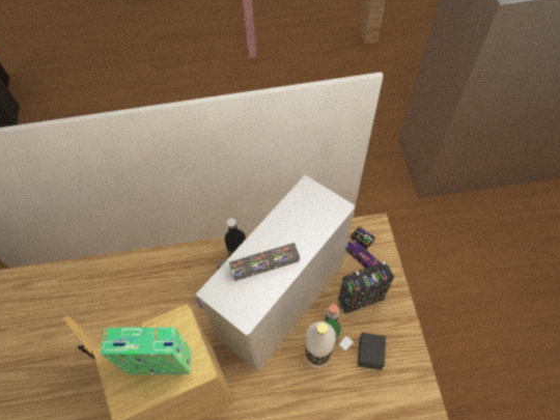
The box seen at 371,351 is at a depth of 1.6 m.
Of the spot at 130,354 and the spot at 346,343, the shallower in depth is the spot at 130,354.
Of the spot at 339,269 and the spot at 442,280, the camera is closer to the spot at 339,269.
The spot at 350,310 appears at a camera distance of 1.7 m.
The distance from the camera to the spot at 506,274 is 2.7 m.
